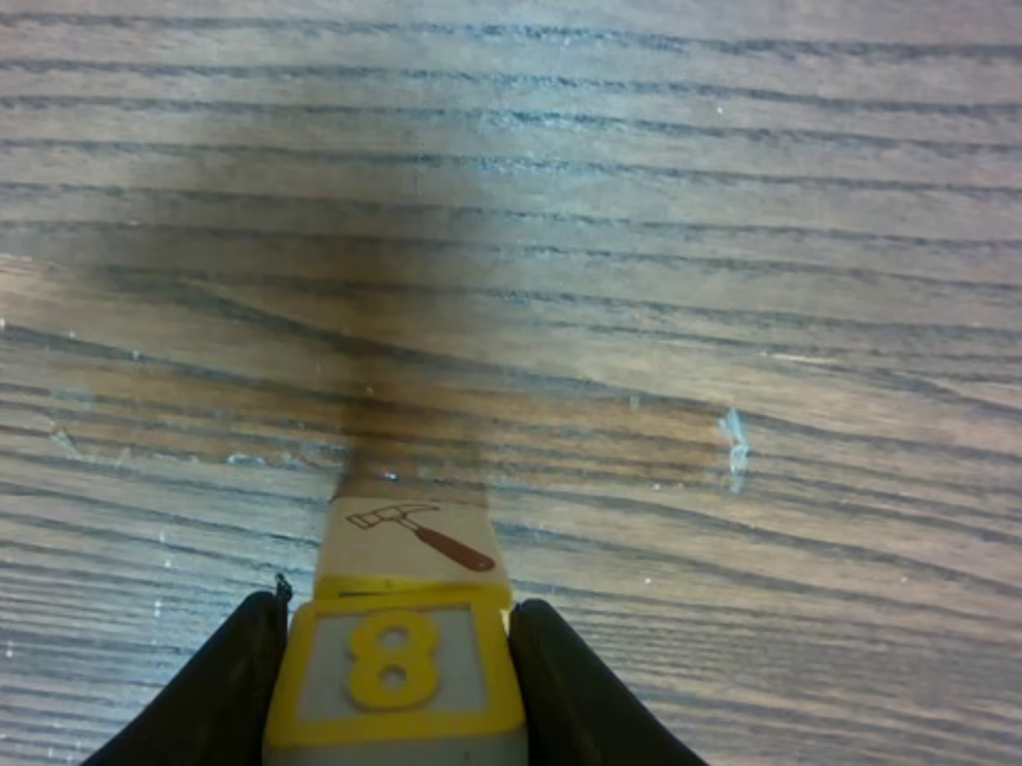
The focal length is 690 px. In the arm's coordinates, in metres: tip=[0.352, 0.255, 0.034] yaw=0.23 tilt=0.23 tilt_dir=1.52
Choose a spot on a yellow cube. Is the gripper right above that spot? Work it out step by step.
Yellow cube: at (397, 681)
Where the gripper would land: (415, 633)
Error right in the picture ≈ -0.003 m
Error up in the picture ≈ 0.005 m (as if seen from straight overhead; perspective puts the point's pixel below the landing spot)
Picture right, in the arm's axes = (cos(yaw), sin(yaw)) = (cos(0.23), sin(0.23)) = (0.974, 0.228)
Picture up, in the arm's axes = (-sin(yaw), cos(yaw)) = (-0.228, 0.974)
Move = error right × picture right + error up × picture up = -0.003 × (0.974, 0.228) + 0.005 × (-0.228, 0.974) = (-0.004, 0.004) m
New position = tip + move = (0.352, 0.255) + (-0.004, 0.004) = (0.348, 0.259) m
Length of the move = √((-0.004)² + 0.004²) = 0.006 m
Lined up (within 0.02 m)? 0.006 < 0.02, so yes
